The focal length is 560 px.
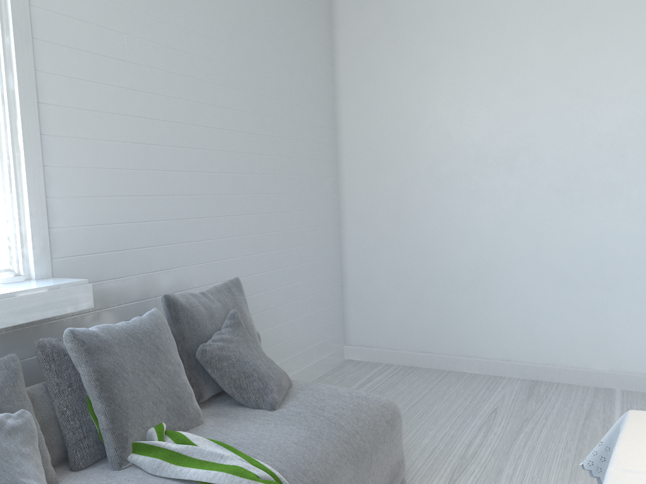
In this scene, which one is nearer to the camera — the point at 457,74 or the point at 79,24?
the point at 79,24

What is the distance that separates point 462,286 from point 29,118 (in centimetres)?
352

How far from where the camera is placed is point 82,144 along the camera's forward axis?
9.32 feet

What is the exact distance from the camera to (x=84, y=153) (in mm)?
2854

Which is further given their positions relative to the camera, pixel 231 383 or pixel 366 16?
pixel 366 16

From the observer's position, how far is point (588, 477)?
3.00m

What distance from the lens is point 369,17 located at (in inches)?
196

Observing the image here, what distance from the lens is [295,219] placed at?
15.3 ft

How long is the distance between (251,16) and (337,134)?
4.83 ft

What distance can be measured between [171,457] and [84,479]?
34 centimetres

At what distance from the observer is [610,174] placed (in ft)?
13.8

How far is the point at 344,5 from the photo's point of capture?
16.7 feet

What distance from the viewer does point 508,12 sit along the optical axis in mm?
4427

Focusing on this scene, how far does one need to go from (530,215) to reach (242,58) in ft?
8.36

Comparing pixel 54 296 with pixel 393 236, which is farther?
pixel 393 236

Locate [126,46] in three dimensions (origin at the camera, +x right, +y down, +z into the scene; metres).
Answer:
(-1.08, -1.13, 3.08)

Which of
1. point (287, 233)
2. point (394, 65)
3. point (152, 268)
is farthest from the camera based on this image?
point (394, 65)

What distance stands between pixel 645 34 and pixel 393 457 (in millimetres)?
3458

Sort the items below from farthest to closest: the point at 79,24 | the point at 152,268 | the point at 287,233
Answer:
the point at 287,233, the point at 152,268, the point at 79,24

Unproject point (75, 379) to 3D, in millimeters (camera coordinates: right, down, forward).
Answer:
(-1010, 521, 2282)

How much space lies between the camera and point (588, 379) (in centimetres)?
439

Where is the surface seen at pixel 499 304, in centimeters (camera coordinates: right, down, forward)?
(148, 44, 469)

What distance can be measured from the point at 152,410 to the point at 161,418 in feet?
0.21
